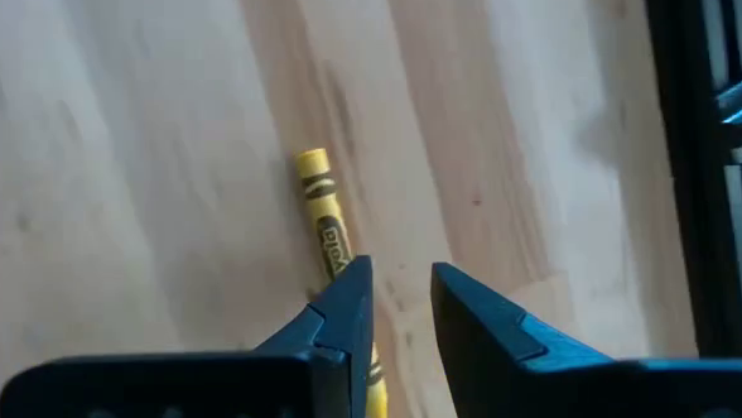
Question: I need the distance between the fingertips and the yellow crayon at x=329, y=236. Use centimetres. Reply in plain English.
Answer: The gap from the gripper tips to the yellow crayon at x=329, y=236 is around 3.1 centimetres.

